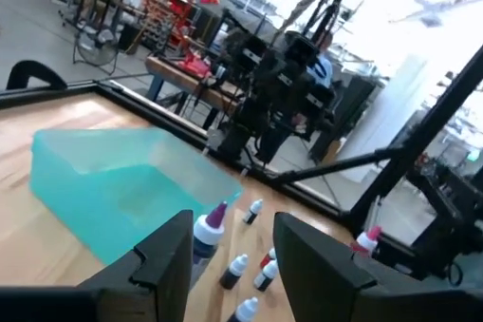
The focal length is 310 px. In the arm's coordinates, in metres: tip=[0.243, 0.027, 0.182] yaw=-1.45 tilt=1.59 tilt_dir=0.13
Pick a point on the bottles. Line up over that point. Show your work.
Bottles: pixel (209, 231)
Where the gripper would land: below the image
Gap right in the image ≈ 0.027 m
Gap up in the image ≈ 0.146 m
Image right, in the arm's axes = (cos(yaw), sin(yaw)) = (cos(-1.45), sin(-1.45)) = (0.121, -0.993)
Image up, in the arm's axes = (-sin(yaw), cos(yaw)) = (0.993, 0.121)
Move = gap right × image right + gap up × image up = 0.027 × (0.121, -0.993) + 0.146 × (0.993, 0.121) = (0.148, -0.009) m
Goal = tip + move = (0.243, 0.027) + (0.148, -0.009) = (0.391, 0.018) m
Distance to move = √(0.148² + (-0.009)²) = 0.148 m
Already lined up (within 0.02 m)? 0.148 ≥ 0.02, so no
